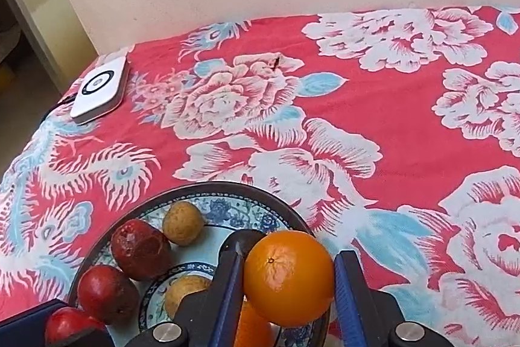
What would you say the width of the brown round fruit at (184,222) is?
roughly 2.1 centimetres

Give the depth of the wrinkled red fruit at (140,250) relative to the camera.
roughly 17.3 centimetres

